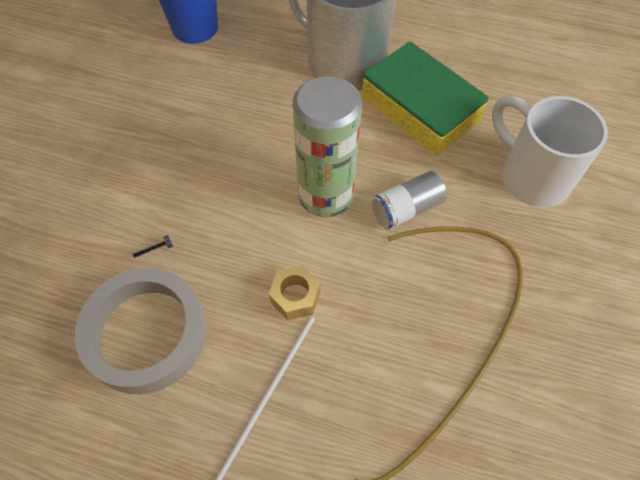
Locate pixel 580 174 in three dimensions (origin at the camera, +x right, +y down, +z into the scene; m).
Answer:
(0.229, -0.058, 0.497)

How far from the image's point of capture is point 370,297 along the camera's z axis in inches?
19.37

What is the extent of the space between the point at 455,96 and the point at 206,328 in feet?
1.07

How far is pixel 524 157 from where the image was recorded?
50.0 cm

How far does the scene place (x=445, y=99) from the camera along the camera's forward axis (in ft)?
1.82

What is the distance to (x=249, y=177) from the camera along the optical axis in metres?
0.55

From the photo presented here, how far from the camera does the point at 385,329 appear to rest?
478 millimetres

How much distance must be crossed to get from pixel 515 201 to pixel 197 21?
15.18 inches

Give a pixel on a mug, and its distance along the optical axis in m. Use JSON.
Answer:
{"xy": [540, 164], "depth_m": 0.488}

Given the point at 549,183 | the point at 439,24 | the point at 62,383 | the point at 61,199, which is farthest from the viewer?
the point at 439,24

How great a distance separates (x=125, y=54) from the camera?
63.5cm

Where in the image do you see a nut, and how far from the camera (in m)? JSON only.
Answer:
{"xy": [288, 280], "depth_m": 0.486}

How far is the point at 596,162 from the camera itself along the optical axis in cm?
56.1

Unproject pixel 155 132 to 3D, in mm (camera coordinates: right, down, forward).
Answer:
(-169, -111, 581)

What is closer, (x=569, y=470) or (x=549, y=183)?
(x=569, y=470)

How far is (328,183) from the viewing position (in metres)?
0.48

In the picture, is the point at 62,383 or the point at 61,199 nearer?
the point at 62,383

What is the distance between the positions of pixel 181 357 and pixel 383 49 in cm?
36.2

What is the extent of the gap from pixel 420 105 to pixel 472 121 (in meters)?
0.06
